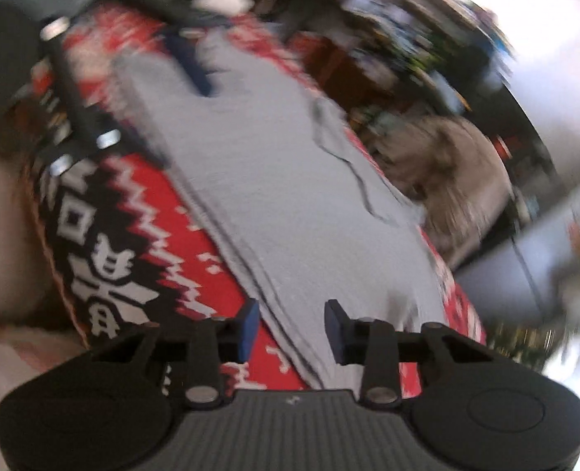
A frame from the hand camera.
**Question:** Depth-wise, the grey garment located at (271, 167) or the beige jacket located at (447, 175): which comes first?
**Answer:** grey garment

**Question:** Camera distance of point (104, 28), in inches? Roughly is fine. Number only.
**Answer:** 9

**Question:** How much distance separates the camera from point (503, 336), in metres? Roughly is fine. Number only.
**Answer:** 1.14

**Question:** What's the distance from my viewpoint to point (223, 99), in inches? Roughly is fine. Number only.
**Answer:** 12

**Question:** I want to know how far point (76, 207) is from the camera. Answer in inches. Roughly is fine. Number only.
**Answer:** 6

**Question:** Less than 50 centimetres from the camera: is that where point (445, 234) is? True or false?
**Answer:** False.

